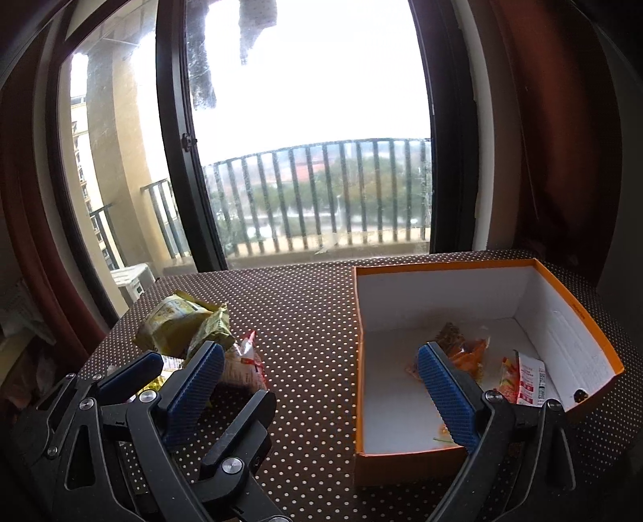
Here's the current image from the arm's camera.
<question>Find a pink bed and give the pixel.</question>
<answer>pink bed not visible</answer>
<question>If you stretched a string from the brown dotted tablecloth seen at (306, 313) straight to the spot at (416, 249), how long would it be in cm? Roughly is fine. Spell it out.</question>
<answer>fifty centimetres</answer>
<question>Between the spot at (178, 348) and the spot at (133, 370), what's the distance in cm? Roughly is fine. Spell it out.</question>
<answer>twenty-six centimetres</answer>
